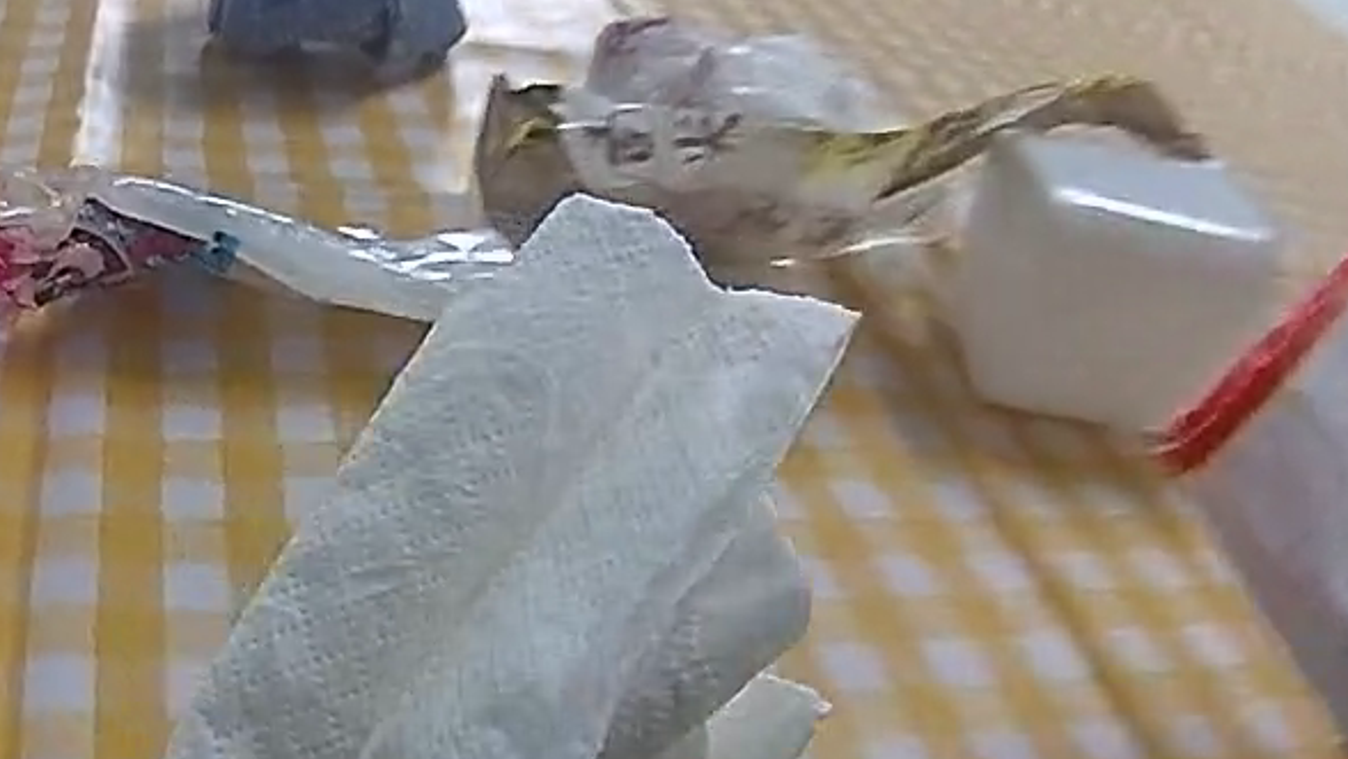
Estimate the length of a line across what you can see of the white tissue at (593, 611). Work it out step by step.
True size ≈ 5.8 cm
Endpoints: (343, 464), (804, 735)
Size in pixels = sqrt((804 - 343)^2 + (735 - 464)^2) = 535 px
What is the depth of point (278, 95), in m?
0.386
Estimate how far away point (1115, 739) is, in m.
0.228
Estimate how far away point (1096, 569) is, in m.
0.266
